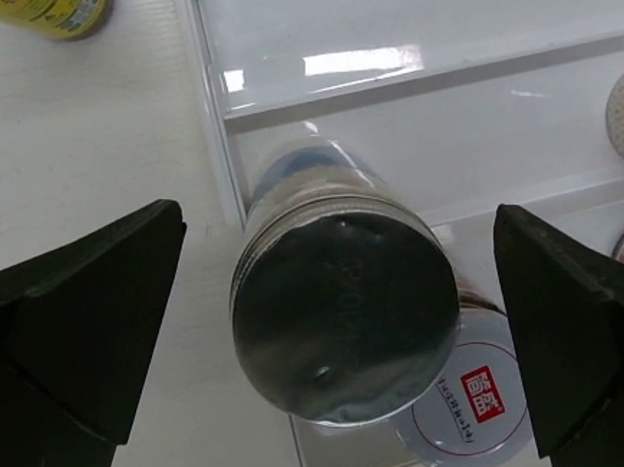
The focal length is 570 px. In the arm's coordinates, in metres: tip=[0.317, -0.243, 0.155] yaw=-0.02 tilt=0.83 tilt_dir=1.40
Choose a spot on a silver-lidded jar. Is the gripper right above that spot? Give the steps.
Silver-lidded jar: at (344, 297)
Going straight down, the gripper lands at: (334, 216)
Error right in the picture ≈ 0.001 m
Error up in the picture ≈ -0.017 m
Picture right, in the arm's axes = (cos(yaw), sin(yaw)) = (cos(-0.02), sin(-0.02)) = (1.000, -0.020)
Picture up, in the arm's axes = (-sin(yaw), cos(yaw)) = (0.020, 1.000)
Move = error right * picture right + error up * picture up = 0.001 * (1.000, -0.020) + (-0.017) * (0.020, 1.000) = (0.001, -0.017) m
New position = tip + move = (0.317, -0.243) + (0.001, -0.017) = (0.318, -0.260) m
Length of the move = sqrt(0.001^2 + (-0.017)^2) = 0.017 m
Lined up (within 0.02 m)? 0.017 < 0.02, so yes
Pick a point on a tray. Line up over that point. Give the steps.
Tray: at (446, 22)
Going straight down, the gripper lands at: (334, 216)
Error right in the picture ≈ 0.073 m
Error up in the picture ≈ 0.074 m
Picture right, in the arm's axes = (cos(yaw), sin(yaw)) = (cos(-0.02), sin(-0.02)) = (1.000, -0.020)
Picture up, in the arm's axes = (-sin(yaw), cos(yaw)) = (0.020, 1.000)
Move = error right * picture right + error up * picture up = 0.073 * (1.000, -0.020) + 0.074 * (0.020, 1.000) = (0.074, 0.073) m
New position = tip + move = (0.317, -0.243) + (0.074, 0.073) = (0.391, -0.170) m
Length of the move = sqrt(0.074^2 + 0.073^2) = 0.104 m
Lined up before moving (within 0.02 m)? 0.104 >= 0.02, so no
